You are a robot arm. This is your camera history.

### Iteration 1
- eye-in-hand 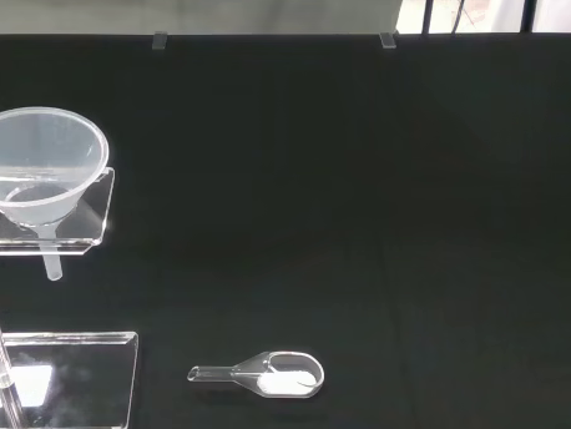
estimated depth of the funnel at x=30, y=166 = 48.2 centimetres
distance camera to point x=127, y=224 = 73.6 centimetres
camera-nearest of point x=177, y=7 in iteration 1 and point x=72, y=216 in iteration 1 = Point x=72, y=216 in iteration 1
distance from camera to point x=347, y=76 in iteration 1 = 97.0 centimetres

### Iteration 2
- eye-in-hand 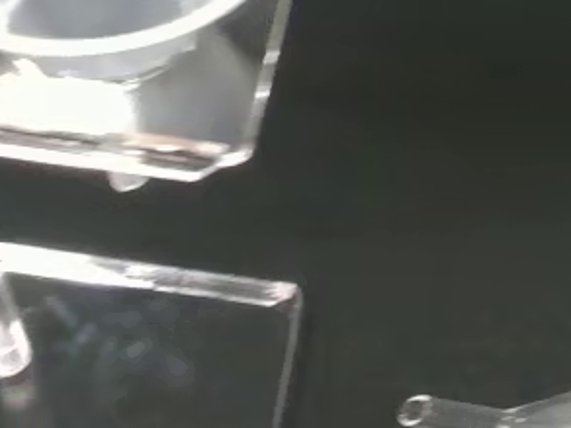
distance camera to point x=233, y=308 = 45.3 centimetres
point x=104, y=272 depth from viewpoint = 46.2 centimetres
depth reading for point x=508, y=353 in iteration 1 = 64.0 centimetres
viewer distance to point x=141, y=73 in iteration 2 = 27.2 centimetres

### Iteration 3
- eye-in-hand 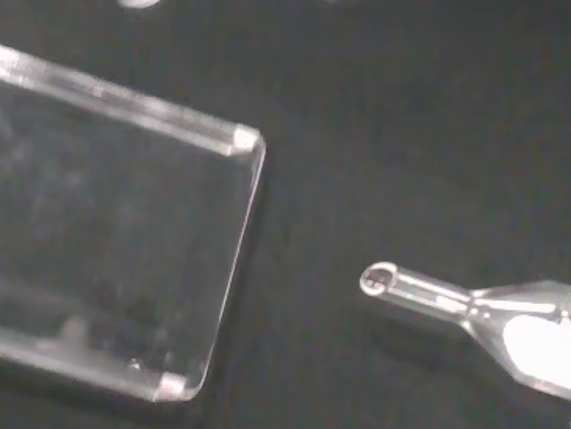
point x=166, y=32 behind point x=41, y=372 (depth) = 6.4 centimetres
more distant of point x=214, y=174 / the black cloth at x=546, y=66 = The black cloth at x=546, y=66
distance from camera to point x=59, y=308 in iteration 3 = 29.1 centimetres
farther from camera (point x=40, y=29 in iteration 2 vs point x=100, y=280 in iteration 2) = Point x=100, y=280 in iteration 2
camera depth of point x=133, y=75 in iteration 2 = 27.3 centimetres
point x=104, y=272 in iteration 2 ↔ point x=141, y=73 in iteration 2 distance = 20.0 centimetres
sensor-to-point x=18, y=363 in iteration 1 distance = 60.2 centimetres
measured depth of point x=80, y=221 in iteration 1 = 46.4 centimetres
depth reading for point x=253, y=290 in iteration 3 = 31.1 centimetres
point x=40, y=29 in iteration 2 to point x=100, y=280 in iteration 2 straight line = 19.2 centimetres
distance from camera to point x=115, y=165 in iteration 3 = 31.6 centimetres
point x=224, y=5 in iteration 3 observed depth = 35.8 centimetres
